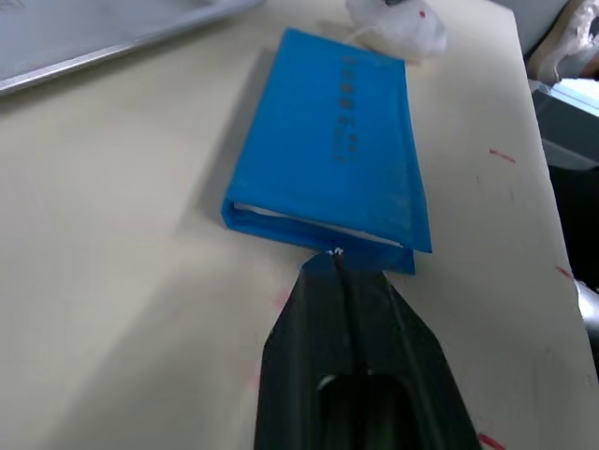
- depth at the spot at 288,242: 155 millimetres
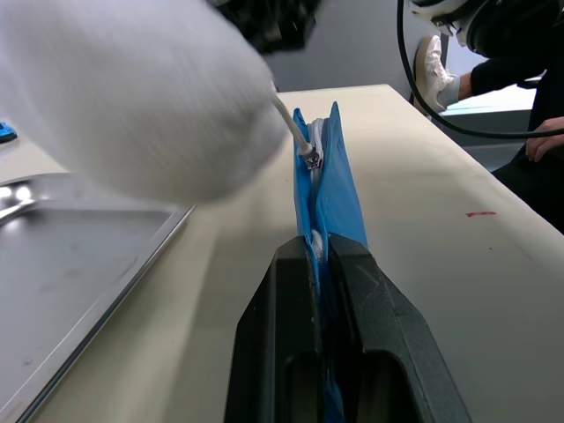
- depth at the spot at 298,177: 106 millimetres
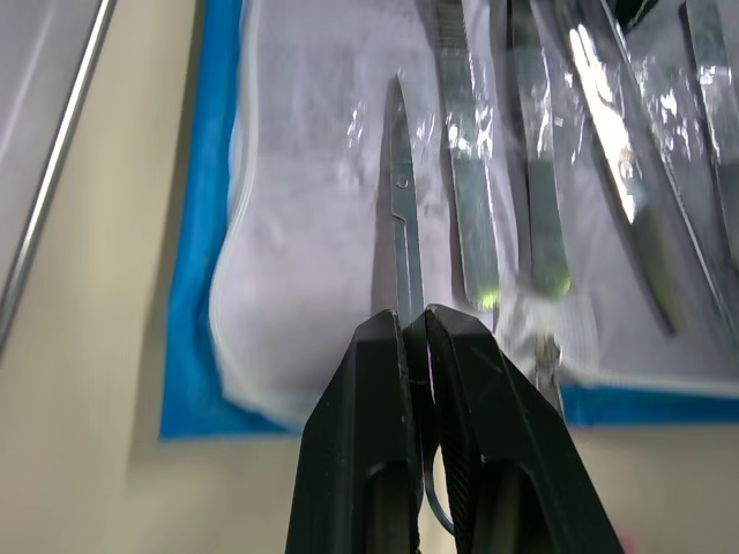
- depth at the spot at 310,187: 119 millimetres
